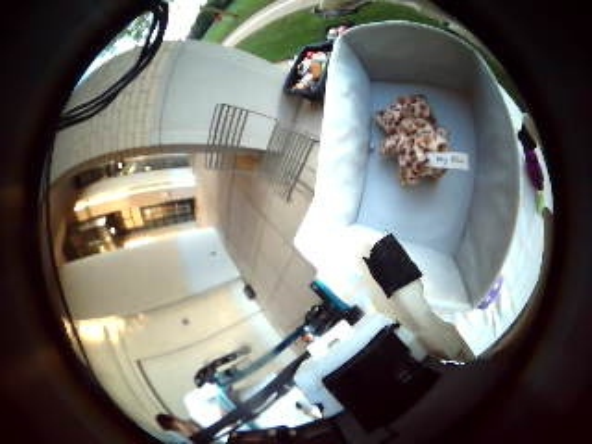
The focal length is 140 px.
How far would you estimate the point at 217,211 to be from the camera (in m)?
3.447

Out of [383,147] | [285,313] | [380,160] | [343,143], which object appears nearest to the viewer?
[343,143]

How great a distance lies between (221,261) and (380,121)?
149.09 inches

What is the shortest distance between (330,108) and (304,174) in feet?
3.946

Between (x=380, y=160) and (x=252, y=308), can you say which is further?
(x=252, y=308)

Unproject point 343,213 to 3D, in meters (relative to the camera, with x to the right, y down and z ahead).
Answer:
(0.082, -0.008, 0.229)

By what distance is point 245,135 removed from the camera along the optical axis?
41.00 inches

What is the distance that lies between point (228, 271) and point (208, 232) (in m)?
1.467

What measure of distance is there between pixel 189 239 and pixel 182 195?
8.337 feet

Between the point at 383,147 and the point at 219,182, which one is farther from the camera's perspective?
the point at 219,182

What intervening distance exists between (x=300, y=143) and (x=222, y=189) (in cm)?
251.7

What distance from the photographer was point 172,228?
3.807 m

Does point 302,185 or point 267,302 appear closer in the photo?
point 302,185

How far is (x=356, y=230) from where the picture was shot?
0.261 metres

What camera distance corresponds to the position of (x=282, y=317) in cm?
215.2

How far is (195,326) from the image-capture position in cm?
185.2

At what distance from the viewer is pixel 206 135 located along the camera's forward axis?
838 millimetres

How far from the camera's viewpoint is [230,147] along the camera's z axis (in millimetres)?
1014

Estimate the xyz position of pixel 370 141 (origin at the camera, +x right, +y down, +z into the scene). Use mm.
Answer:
(150, -152, 233)

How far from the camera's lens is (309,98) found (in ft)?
3.354

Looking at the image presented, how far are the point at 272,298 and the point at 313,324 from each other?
1.881m

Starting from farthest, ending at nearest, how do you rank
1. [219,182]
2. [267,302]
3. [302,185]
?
[219,182]
[267,302]
[302,185]

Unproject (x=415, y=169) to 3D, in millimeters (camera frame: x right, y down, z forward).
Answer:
(171, -70, 152)
